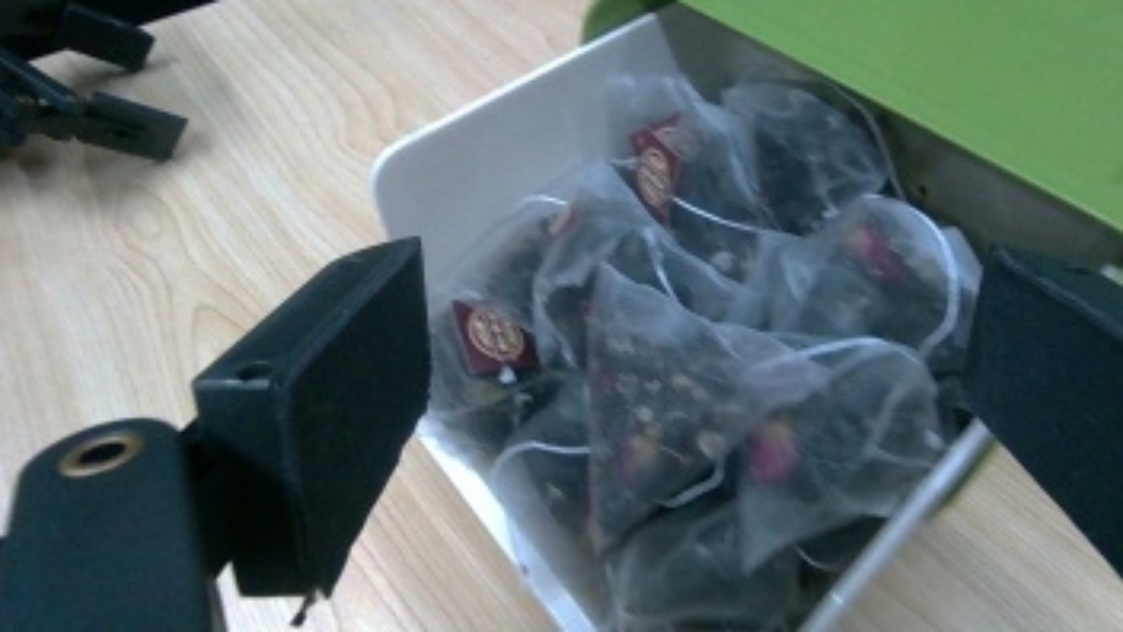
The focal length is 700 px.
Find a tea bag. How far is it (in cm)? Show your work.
Location: (847, 448)
Opposite edges: (743, 472), (933, 398)
Size in the image = √((933 - 743)² + (472 - 398)²) = 204 px
Physical size ≈ 4.0 cm
Depth = focal length × physical size / size in the image = 700 × 4.0 / 204 = 13.7 cm
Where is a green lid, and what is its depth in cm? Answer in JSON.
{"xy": [1092, 65], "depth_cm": 16.8}
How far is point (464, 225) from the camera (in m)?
0.193
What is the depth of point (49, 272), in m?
0.289
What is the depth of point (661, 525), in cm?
14.2
